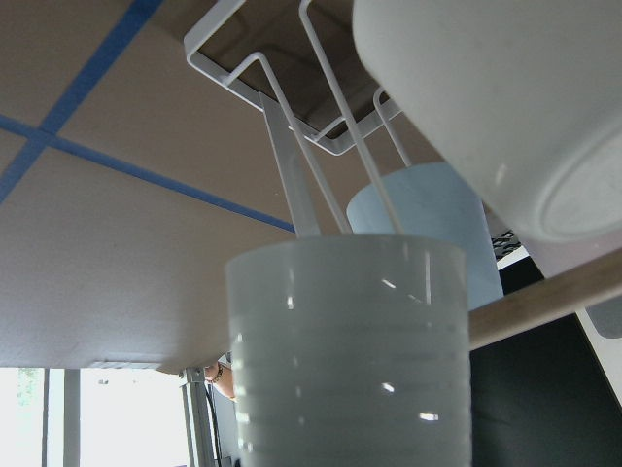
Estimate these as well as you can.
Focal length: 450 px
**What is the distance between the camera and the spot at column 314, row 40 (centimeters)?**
About 20.1 cm.

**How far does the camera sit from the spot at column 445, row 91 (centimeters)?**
About 11.2 cm.

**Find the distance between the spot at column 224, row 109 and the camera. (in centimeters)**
About 27.0 cm.

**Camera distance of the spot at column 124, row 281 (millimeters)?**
About 429 mm.

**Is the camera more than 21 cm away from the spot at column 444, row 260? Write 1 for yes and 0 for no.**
0

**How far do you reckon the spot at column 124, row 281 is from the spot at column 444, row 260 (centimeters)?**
About 38.1 cm.

